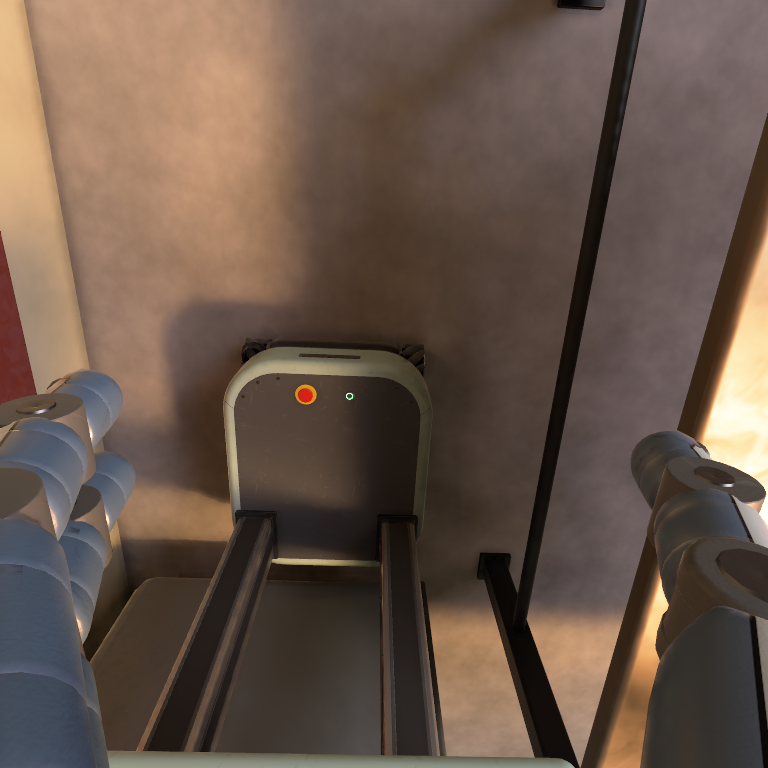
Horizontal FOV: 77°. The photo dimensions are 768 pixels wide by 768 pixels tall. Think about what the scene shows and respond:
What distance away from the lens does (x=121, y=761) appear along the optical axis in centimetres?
41.5

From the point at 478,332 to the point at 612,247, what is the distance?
1.298ft

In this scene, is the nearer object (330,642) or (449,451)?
(330,642)

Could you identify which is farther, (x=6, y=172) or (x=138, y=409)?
(x=138, y=409)

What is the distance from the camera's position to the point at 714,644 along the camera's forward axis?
2.46 inches

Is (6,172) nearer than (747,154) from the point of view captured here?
Yes

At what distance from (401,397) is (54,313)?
0.870 m

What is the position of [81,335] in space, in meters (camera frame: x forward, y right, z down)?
(1.278, -0.807, -0.129)

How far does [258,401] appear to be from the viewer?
1080 millimetres

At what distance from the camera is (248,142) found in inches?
44.51

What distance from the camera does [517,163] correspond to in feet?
3.783

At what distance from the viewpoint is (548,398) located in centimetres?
136.8

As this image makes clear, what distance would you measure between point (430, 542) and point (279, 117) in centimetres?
126.8

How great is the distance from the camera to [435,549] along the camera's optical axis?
1.549 metres

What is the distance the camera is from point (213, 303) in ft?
4.142

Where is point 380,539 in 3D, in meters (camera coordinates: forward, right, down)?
(1.164, -0.009, 0.378)

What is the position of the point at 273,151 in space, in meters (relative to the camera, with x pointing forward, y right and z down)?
(1.138, -0.262, -0.552)

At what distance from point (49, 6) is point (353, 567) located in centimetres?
163.7

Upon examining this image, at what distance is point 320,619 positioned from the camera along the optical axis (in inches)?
48.80

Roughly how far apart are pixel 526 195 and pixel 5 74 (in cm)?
115.9

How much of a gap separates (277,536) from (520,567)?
839 mm
